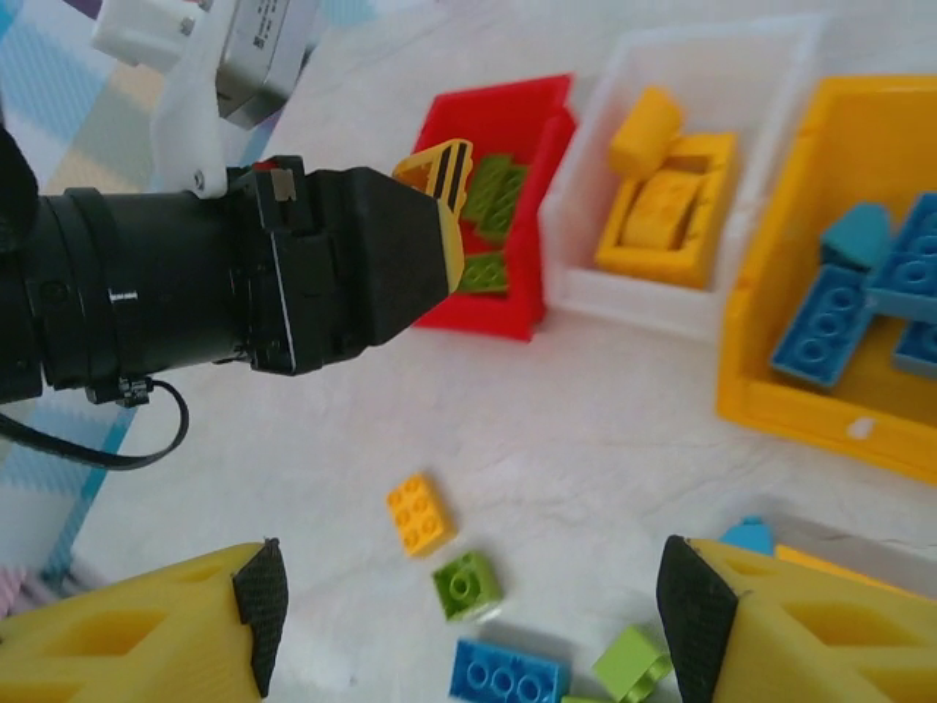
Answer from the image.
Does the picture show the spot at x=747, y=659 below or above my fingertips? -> Below.
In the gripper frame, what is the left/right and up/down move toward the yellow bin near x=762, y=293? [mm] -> 146 mm to the right and 26 mm down.
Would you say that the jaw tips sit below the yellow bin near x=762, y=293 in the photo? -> Yes.
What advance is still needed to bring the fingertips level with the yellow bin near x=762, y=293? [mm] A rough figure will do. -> Around 200 mm.
